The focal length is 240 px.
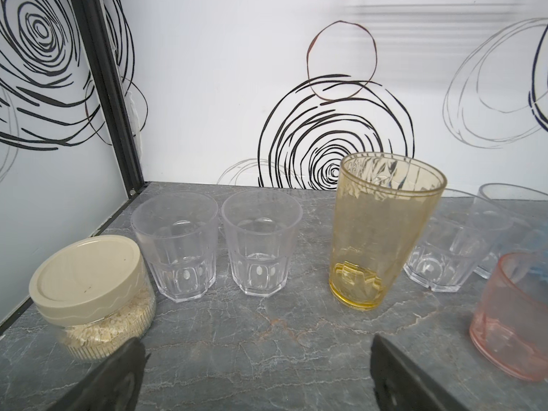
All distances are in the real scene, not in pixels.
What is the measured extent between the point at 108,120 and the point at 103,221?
0.596 ft

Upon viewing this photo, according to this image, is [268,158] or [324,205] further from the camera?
[268,158]

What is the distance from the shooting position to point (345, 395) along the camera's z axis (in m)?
0.197

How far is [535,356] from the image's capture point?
206 mm

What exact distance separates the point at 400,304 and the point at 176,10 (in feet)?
1.767

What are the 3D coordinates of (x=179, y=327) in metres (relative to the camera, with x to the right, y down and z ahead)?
(-0.095, 0.114, 0.234)

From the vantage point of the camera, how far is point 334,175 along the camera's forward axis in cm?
53.4

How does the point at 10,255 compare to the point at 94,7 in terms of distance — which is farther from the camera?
the point at 94,7

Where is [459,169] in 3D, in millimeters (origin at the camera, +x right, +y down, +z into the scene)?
(374, -68, 520)

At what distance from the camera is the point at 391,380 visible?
0.081 m

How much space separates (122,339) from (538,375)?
0.354 metres

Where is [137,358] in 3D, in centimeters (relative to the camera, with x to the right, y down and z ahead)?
(-5.0, 5.2, 8.4)

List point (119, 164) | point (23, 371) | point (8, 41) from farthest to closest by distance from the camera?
point (119, 164) → point (8, 41) → point (23, 371)

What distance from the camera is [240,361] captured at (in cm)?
21.2

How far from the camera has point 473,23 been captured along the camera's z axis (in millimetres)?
416

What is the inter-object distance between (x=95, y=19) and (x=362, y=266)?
539 mm

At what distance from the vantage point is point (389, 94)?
1.533 feet

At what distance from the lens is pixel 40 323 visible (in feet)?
0.741

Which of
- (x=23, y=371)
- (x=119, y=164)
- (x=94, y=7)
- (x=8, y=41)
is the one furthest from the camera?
(x=119, y=164)

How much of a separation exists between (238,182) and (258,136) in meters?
0.104

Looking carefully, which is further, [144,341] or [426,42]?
[426,42]

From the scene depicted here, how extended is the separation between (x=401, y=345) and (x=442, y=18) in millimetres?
466

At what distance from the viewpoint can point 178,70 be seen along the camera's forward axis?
1.495 ft
